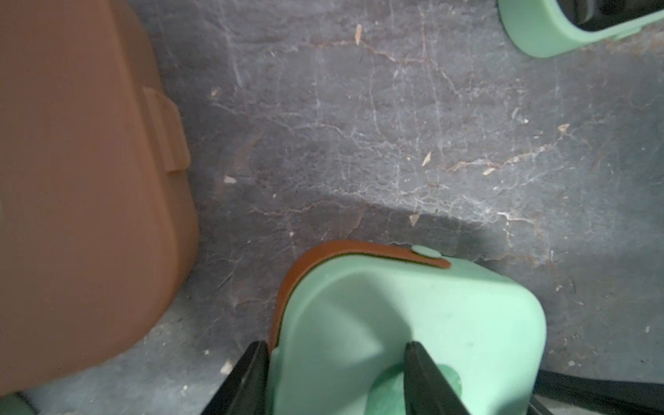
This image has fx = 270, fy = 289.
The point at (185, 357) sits 0.094 metres from the camera.
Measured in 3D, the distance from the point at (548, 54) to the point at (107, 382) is 0.200 metres.
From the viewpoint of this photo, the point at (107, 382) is 0.090 metres away.
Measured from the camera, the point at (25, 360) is 0.061 metres away.
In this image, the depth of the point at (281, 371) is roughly 0.079 metres.
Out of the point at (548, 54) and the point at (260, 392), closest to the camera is the point at (260, 392).
